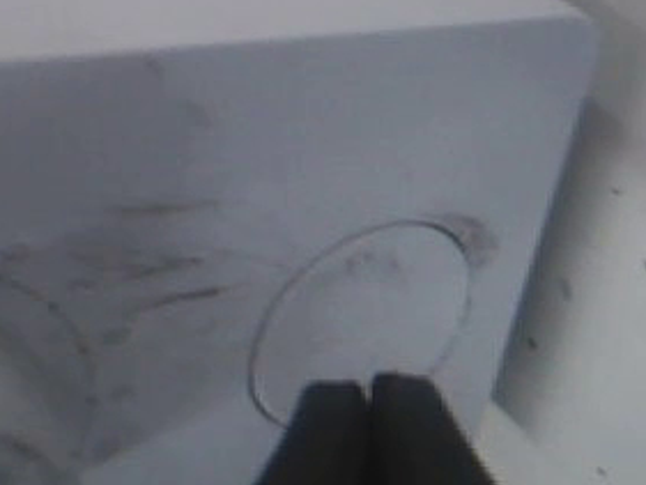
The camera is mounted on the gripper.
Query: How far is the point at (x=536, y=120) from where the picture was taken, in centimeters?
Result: 15.3
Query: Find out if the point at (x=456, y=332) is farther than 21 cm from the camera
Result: nope
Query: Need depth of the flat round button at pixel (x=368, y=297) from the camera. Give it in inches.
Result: 6.1
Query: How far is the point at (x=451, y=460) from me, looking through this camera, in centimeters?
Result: 9.8
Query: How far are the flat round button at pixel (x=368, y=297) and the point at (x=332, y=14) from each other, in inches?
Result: 1.6
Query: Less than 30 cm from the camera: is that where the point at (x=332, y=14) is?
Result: yep
